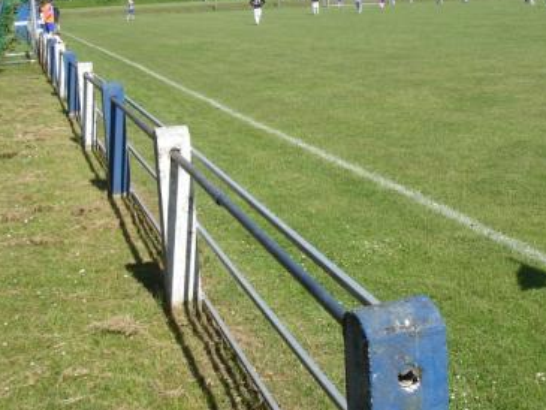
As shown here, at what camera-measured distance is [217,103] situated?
51.7 ft

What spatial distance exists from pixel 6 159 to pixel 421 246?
7.07 m

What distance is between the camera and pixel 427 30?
34007 millimetres

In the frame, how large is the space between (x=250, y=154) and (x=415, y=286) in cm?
533

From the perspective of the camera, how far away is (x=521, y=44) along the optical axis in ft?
83.6

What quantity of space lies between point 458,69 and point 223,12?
49.8m

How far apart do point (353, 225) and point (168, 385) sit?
10.3 feet

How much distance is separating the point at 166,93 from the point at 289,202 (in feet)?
31.8

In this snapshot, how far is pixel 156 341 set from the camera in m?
5.52

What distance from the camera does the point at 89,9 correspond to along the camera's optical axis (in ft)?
262

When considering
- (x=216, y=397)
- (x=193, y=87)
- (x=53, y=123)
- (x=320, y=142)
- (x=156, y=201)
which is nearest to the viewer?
(x=216, y=397)

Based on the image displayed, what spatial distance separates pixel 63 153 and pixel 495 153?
5928 millimetres

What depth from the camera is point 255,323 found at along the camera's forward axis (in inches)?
223

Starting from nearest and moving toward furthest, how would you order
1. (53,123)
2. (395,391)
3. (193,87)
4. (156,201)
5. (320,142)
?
(395,391) < (156,201) < (320,142) < (53,123) < (193,87)

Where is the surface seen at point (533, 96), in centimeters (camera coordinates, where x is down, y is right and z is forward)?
(-185, 444, 1467)

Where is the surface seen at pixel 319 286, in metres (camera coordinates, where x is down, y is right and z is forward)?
(0.26, 0.15, 2.77)

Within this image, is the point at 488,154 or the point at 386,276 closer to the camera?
the point at 386,276

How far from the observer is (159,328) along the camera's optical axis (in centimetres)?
576

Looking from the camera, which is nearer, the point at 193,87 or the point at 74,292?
the point at 74,292

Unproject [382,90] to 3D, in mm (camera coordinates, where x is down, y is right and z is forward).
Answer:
(-2156, 2057, 16251)

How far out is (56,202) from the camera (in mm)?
9355

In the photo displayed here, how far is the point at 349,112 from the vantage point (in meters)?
13.8

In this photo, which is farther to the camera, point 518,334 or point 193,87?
point 193,87
